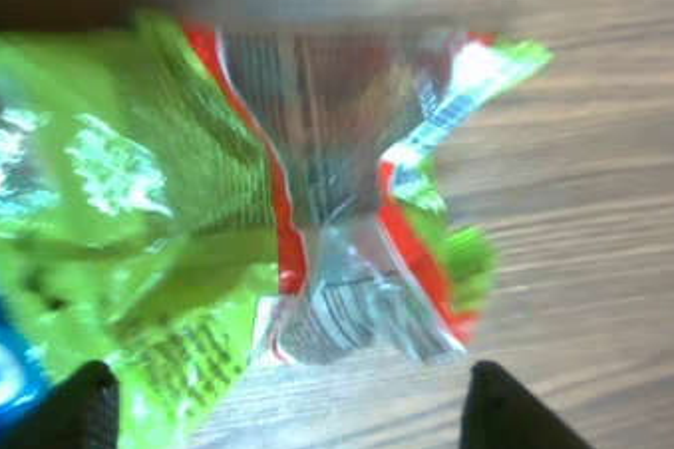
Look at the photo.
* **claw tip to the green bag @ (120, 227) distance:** 10 cm
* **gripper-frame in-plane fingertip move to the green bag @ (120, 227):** 4 cm left, 2 cm down
